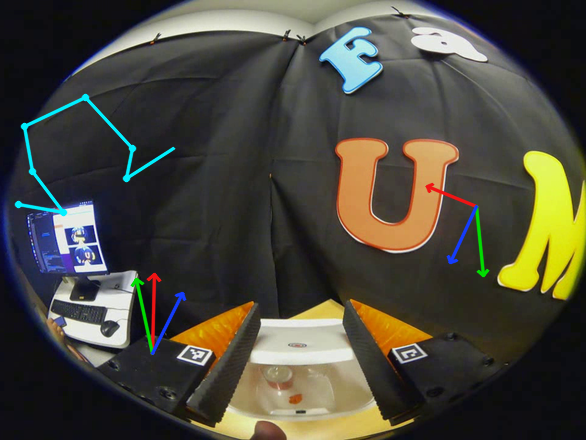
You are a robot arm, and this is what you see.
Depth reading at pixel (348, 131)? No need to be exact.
46 cm
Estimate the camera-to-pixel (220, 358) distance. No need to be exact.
7 cm
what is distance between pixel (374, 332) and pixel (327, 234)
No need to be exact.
46 cm
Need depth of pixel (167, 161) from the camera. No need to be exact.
54 cm
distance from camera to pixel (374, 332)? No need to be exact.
9 cm
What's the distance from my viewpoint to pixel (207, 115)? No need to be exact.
54 cm
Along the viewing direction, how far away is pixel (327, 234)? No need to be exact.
55 cm
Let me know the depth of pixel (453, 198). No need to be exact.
28 cm
